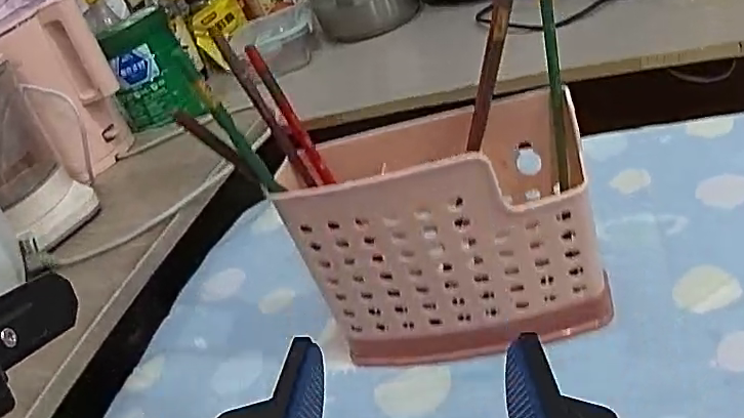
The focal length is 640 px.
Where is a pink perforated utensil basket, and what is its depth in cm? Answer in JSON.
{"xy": [436, 253], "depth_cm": 37.5}
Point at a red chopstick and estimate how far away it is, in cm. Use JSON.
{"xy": [298, 128], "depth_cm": 40.8}
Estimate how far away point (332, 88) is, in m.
0.842
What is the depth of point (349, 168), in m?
0.420
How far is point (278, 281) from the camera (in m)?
0.562
